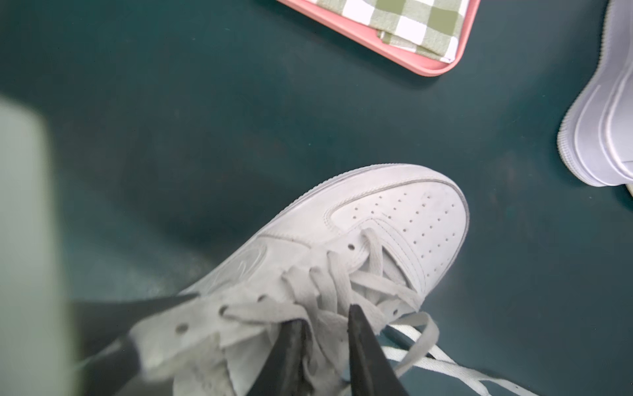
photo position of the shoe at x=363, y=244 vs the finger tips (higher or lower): Higher
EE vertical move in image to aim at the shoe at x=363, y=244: Up
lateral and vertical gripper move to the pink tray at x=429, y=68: Right by 10.1 centimetres, then up by 9.4 centimetres
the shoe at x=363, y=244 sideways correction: Right by 2.4 centimetres
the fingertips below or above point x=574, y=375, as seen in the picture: Above
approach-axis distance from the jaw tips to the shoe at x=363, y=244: 3.6 centimetres
